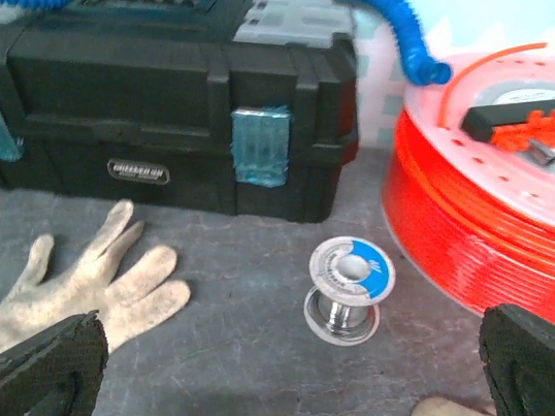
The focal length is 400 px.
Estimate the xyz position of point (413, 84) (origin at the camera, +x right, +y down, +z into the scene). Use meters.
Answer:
(0.136, -0.124, 0.394)

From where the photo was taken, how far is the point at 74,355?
0.09 metres

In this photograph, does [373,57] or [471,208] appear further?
[373,57]

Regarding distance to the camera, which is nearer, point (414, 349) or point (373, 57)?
point (414, 349)

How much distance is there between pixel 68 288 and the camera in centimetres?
31.6

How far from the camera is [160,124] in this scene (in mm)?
338

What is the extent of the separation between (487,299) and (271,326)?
0.588ft

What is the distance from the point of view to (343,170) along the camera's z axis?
485 millimetres

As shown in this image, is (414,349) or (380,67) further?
(380,67)

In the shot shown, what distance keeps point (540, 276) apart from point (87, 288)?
1.133 feet

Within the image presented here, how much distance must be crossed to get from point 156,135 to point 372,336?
0.807 ft

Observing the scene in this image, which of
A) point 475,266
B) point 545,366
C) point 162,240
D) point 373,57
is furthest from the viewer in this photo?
point 373,57

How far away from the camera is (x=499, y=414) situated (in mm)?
91

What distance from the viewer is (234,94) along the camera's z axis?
31.1cm

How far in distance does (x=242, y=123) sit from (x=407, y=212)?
6.82 inches

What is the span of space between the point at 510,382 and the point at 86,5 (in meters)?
0.42

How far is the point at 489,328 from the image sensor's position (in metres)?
0.09

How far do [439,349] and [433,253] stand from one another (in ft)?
0.26

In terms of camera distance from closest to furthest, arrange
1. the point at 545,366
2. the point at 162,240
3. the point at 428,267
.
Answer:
1. the point at 545,366
2. the point at 428,267
3. the point at 162,240

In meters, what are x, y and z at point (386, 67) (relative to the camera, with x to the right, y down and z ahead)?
(0.136, -0.175, 0.493)

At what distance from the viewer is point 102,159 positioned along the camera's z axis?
373 mm

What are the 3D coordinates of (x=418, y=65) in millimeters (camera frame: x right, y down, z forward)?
(135, -137, 378)

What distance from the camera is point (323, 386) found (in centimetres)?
30.1
